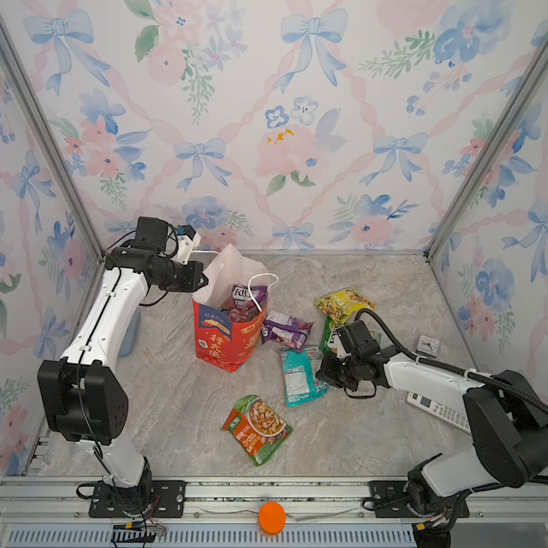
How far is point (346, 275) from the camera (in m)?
1.17
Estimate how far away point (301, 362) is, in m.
0.93
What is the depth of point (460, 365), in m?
0.96
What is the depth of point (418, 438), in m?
0.84
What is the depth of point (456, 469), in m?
0.57
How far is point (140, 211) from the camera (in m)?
1.14
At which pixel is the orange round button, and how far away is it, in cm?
(272, 515), 65.9 cm
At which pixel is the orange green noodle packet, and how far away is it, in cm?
(261, 431), 83.9 cm
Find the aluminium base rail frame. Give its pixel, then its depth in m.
(221, 514), 0.741 m
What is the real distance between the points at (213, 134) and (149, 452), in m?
0.83
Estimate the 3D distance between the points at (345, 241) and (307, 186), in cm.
27.8
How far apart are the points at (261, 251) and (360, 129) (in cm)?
51.2
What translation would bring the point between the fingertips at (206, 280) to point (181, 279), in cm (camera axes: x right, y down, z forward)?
-4.1, -0.2, -10.8
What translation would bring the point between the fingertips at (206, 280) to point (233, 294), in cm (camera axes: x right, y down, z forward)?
5.9, 3.3, 10.5
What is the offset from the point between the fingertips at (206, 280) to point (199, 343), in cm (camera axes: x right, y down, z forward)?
-2.3, 16.0, 4.9
